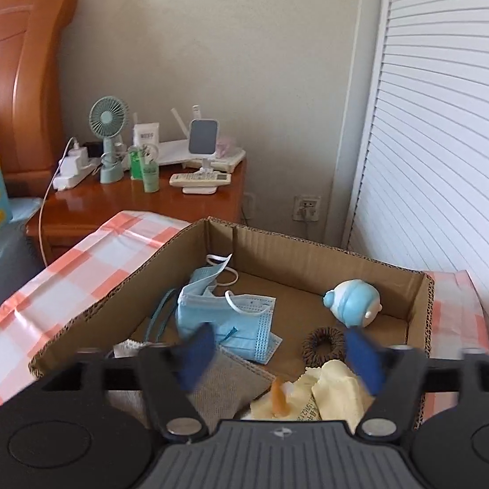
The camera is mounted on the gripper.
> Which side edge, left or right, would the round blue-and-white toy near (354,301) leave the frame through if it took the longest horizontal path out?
left
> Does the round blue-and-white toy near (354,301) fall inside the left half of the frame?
no
